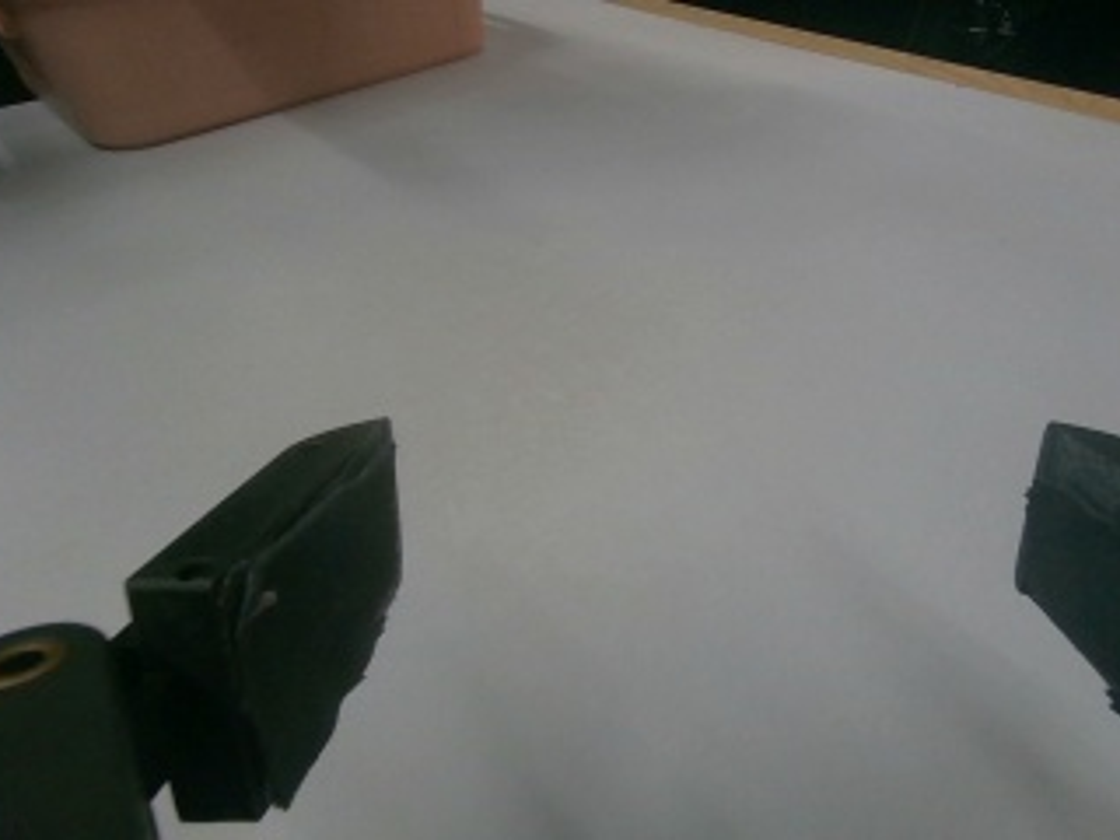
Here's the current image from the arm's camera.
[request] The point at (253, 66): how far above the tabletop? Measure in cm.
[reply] about 2.8 centimetres
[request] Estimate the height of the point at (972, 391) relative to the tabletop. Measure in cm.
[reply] about 0.0 centimetres
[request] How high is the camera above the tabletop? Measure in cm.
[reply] about 15.1 centimetres
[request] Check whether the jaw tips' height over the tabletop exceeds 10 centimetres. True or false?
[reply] false
